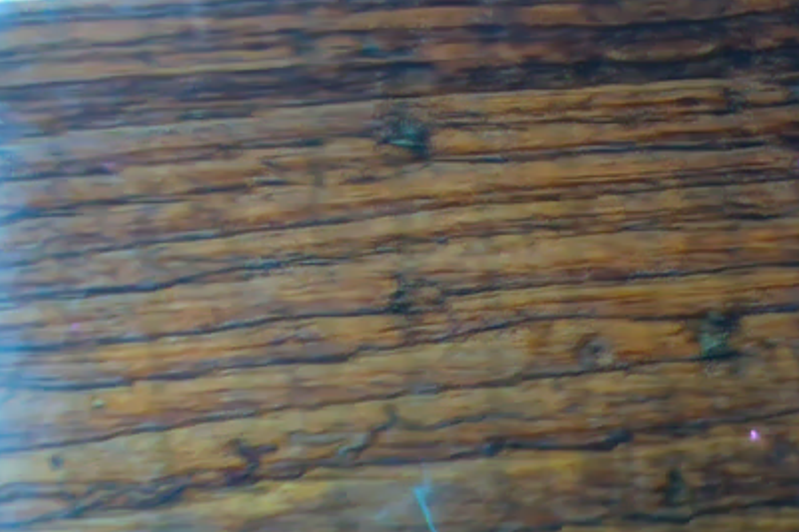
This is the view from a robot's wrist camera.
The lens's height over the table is 43.6 cm.
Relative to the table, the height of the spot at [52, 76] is 0.0 cm.
